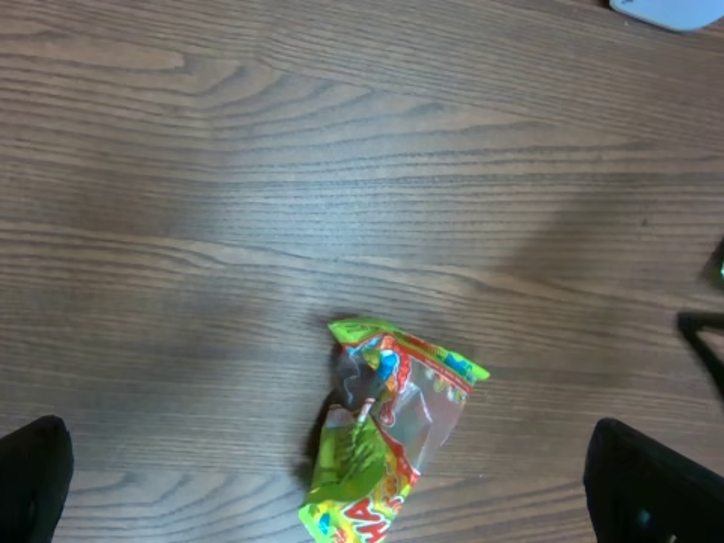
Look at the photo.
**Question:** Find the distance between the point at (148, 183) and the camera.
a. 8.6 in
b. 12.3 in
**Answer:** b

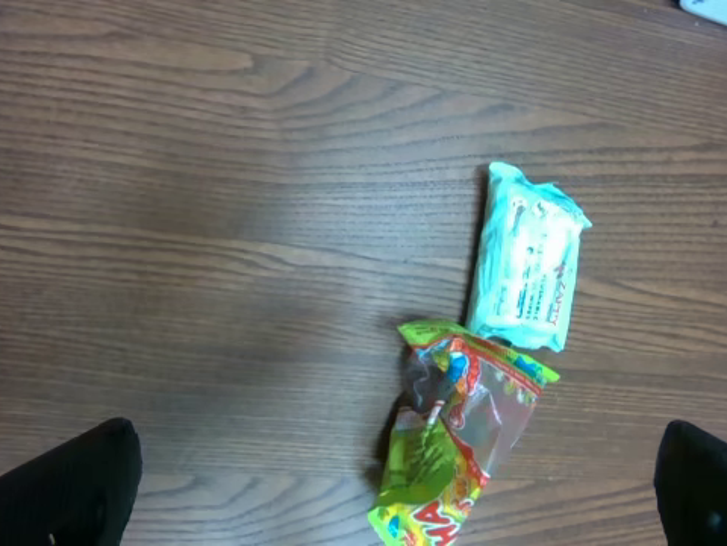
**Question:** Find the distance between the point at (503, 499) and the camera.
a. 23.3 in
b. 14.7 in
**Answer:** b

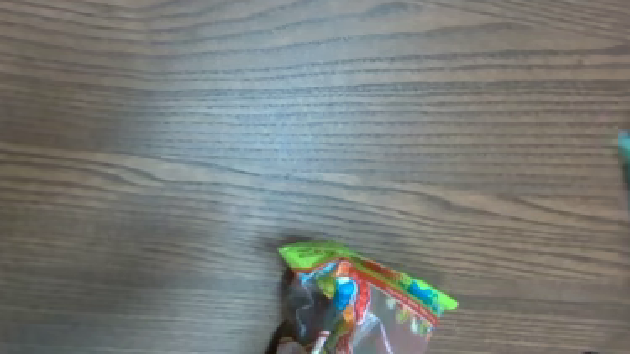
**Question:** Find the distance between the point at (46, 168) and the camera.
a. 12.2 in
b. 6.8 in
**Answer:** a

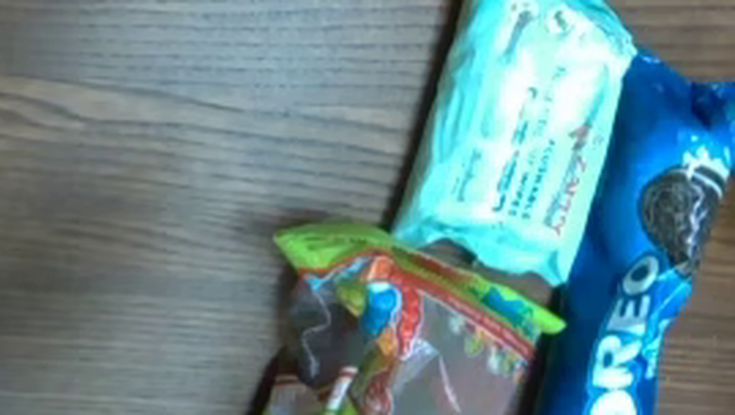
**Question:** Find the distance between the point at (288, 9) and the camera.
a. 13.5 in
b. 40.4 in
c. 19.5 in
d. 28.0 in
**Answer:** a

